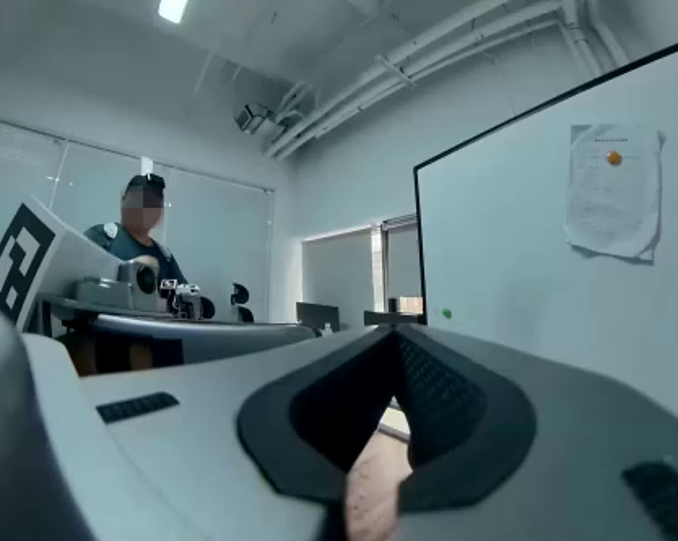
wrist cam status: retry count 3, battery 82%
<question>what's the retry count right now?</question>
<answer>The retry count is 3.</answer>
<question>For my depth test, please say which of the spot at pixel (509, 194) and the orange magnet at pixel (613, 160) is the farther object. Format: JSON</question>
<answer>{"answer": "spot at pixel (509, 194)"}</answer>
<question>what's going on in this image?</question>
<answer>It's a wide-angle view past the gripper into a white-walled room, where a person in a dark cap stands behind a table with equipment near a large whiteboard.</answer>
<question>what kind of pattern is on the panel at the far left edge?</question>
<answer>It has a blocky black and white pattern, like a fiducial marker.</answer>
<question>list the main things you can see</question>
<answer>A whiteboard with a sheet of paper on it, a person in a cap, a table with equipment, monitors, ceiling pipes and the gripper's own jaws.</answer>
